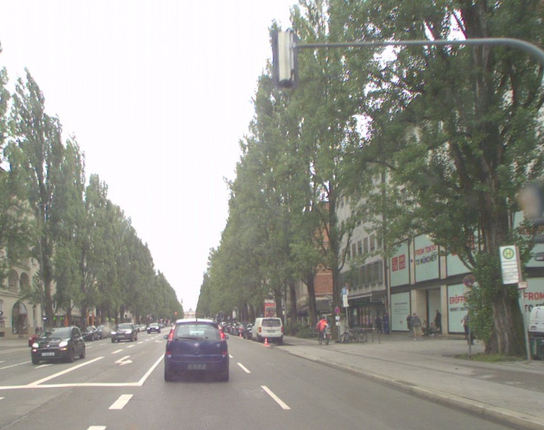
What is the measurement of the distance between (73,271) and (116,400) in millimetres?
57856

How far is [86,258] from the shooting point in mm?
70023

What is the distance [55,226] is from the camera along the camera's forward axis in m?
52.0

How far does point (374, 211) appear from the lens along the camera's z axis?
21.8 m

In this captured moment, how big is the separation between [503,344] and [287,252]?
25960mm

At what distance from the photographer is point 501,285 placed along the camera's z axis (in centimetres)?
1711

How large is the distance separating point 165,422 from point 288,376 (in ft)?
22.0

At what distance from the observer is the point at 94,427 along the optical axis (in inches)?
244

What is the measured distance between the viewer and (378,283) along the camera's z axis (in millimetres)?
46211

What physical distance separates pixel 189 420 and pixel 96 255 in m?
66.0

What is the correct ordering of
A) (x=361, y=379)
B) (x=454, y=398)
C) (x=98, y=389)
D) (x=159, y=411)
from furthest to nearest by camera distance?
(x=361, y=379) > (x=98, y=389) > (x=454, y=398) > (x=159, y=411)

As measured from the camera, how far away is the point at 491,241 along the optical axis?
1757 centimetres

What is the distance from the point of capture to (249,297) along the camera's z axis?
6864cm

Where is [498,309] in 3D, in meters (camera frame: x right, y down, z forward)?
(7.23, 3.18, 16.95)

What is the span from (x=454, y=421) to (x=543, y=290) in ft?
84.5

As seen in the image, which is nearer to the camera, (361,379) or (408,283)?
(361,379)

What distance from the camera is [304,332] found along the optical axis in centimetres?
4095

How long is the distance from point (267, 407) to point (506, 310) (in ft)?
37.6

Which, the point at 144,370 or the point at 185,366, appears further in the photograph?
the point at 144,370

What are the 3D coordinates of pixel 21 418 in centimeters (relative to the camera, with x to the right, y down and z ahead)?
(-398, 313, 659)

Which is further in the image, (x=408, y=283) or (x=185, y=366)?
(x=408, y=283)

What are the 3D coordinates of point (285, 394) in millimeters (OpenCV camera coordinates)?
(278, 3748, 9856)

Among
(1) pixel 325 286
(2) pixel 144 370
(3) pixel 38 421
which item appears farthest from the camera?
(1) pixel 325 286
